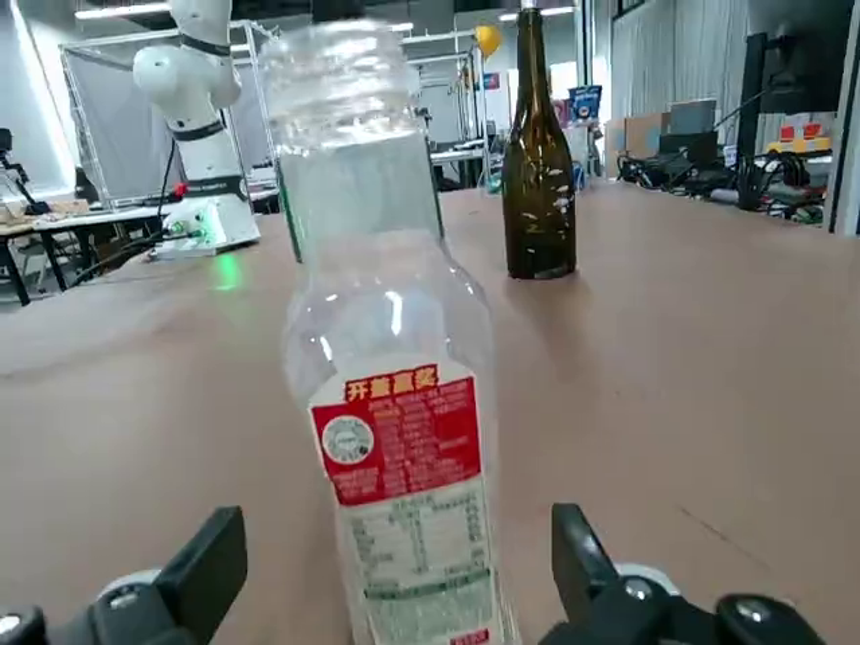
**Question:** How should I move — left/right, up/down — so the gripper aims at the drink at 390,405?
**Answer:** 0.001 m to the left, 0.038 m up.

**Question:** So how far away from us is the drink at 390,405 in this picture?
**Answer:** 0.127 m.

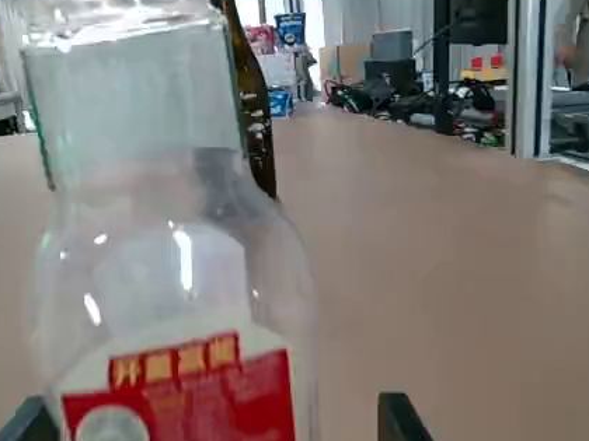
**Question:** How should I move — left/right, up/down — so the gripper aims at the uncapped drink at 161,287?
**Answer:** 0.008 m to the left, 0.046 m up.

**Question:** So how far away from us is the uncapped drink at 161,287 in this picture?
**Answer:** 0.100 m.

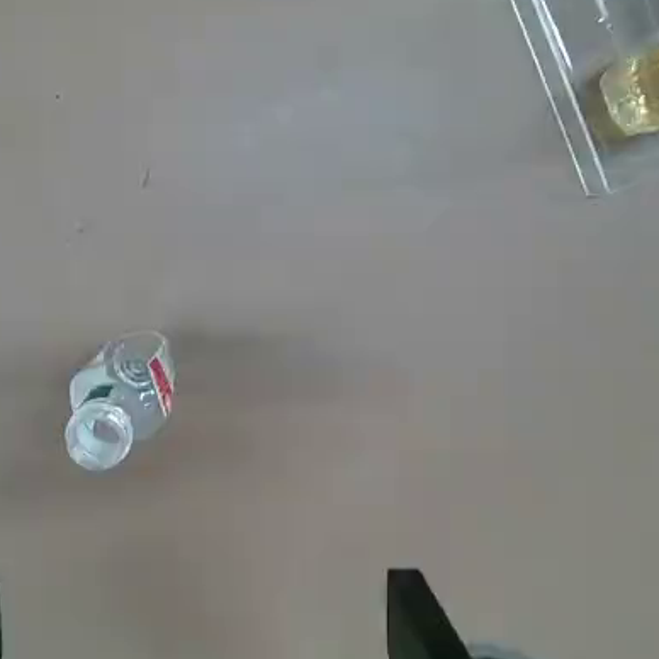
**Question:** So how far away from us is the drink in this picture?
**Answer:** 0.430 m.

